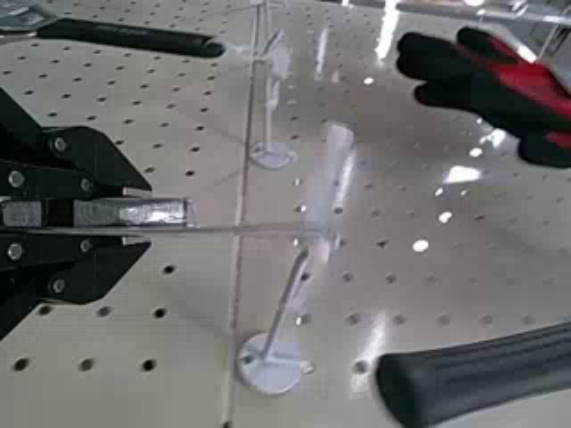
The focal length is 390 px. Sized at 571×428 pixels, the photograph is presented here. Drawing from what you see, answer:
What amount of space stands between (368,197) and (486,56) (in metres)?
0.145

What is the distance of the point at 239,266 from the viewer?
24.4cm

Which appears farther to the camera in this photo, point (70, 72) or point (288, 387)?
point (70, 72)

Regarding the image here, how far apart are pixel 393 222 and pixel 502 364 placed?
0.172 meters

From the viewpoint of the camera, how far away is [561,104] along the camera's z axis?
0.256 m

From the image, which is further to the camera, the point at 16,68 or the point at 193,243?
the point at 16,68

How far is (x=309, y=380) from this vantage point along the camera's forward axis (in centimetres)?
19.9

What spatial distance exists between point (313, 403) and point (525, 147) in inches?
8.26

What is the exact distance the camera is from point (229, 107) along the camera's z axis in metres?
0.364

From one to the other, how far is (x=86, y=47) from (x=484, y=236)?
1.379ft

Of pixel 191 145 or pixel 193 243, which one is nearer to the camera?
pixel 193 243

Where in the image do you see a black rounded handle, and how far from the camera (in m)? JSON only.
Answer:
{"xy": [536, 366], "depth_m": 0.121}

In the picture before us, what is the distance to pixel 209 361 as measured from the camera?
201 mm

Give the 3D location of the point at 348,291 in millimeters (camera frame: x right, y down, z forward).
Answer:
(40, 49, 239)

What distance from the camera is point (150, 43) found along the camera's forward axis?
24.3cm

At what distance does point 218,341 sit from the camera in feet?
0.684

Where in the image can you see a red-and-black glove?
[527,90]

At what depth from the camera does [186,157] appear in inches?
12.12

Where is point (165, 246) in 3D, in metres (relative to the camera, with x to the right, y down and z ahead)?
(-0.075, 0.021, 0.247)
